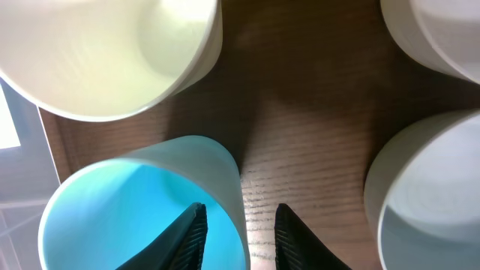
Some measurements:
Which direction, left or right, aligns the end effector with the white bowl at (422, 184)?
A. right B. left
A. right
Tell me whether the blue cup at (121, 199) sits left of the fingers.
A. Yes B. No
A. Yes
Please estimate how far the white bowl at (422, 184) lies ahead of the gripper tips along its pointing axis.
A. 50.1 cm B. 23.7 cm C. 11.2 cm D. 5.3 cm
D. 5.3 cm
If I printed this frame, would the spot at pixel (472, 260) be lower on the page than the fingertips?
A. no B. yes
B. yes
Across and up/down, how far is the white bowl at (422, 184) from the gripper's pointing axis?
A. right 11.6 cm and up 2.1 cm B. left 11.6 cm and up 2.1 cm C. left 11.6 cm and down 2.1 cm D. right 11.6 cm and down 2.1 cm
D. right 11.6 cm and down 2.1 cm
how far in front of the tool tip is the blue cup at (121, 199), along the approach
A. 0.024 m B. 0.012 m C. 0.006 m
A. 0.024 m
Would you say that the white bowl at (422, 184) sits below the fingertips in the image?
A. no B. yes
A. no
